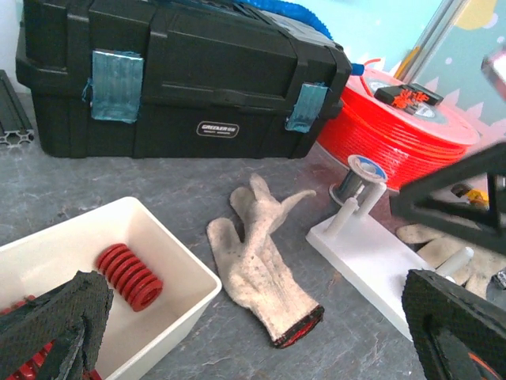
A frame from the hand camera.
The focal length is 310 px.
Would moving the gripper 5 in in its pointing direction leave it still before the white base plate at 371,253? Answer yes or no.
yes

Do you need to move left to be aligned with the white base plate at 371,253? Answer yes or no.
no

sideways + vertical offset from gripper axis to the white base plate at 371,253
right 5.6 in; down 6.5 in

